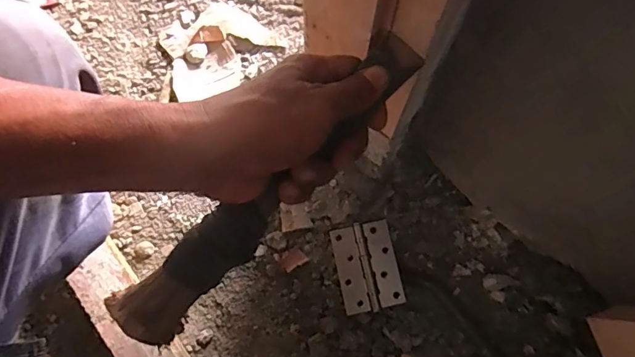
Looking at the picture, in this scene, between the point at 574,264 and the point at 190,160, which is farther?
the point at 574,264

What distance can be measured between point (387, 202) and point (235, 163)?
33.9cm

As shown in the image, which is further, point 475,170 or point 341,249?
point 341,249

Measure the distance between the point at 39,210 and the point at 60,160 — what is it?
0.092m

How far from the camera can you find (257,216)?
0.943ft

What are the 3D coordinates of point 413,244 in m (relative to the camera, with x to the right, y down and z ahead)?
(0.116, 0.080, 0.565)

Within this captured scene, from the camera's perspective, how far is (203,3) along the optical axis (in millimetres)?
700

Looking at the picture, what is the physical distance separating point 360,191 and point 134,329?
332mm

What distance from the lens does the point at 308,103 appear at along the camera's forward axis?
0.254 metres

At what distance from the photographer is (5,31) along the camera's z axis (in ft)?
0.896

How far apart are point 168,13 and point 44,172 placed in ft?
1.712

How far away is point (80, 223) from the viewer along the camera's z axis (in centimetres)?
34.8

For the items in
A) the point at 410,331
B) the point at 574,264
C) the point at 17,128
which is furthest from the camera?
the point at 410,331

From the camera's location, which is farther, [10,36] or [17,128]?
[10,36]

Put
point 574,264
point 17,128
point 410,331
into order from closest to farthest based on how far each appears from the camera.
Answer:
1. point 17,128
2. point 574,264
3. point 410,331

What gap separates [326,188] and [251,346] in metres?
0.205

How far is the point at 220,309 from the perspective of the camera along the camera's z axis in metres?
0.547

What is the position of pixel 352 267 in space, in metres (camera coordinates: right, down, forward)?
(0.042, 0.105, 0.549)

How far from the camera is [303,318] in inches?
21.70

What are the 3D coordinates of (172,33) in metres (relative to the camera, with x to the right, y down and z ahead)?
(-0.213, -0.212, 0.680)

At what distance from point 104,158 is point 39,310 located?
0.408 meters

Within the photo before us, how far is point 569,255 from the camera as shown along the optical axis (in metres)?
0.453

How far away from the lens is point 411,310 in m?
0.551
